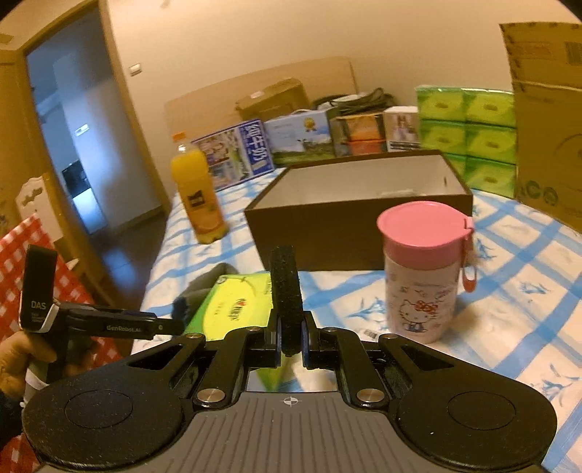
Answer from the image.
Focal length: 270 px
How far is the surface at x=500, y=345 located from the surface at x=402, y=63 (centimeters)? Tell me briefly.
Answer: ~158.4 centimeters
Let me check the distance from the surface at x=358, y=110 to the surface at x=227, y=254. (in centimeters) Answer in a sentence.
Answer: The distance is about 119.9 centimeters.
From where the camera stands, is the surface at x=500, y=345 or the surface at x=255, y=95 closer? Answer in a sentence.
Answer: It's the surface at x=500, y=345.
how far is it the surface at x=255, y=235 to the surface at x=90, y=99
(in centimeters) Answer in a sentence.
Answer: They're about 309.5 centimeters apart.
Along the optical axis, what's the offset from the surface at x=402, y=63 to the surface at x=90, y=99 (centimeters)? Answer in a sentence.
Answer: My estimate is 80.1 centimeters.
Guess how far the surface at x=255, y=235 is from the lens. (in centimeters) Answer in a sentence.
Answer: That's 44.0 centimeters.
